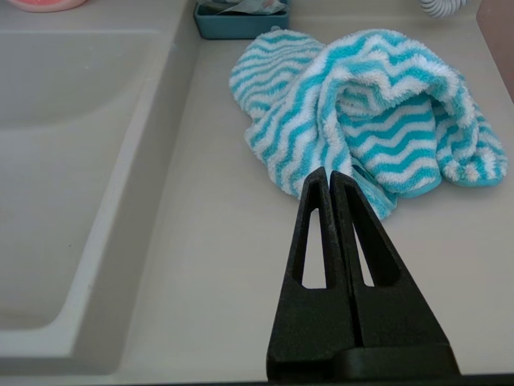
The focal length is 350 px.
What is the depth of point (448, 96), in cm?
26.1
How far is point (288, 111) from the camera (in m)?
0.278
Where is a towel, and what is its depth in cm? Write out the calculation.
Position in the image: (361, 108)
Endpoints: (251, 148), (465, 83)
Span in the image = sqrt((465 - 251)^2 + (148 - 83)^2) = 224 px
True span: about 18.1 cm
Distance = focal length * true span / span in the image = 350 * 18.1 / 224 = 28.3 cm
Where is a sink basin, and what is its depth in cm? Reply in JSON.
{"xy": [75, 89], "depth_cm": 39.9}
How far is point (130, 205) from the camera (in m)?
0.271
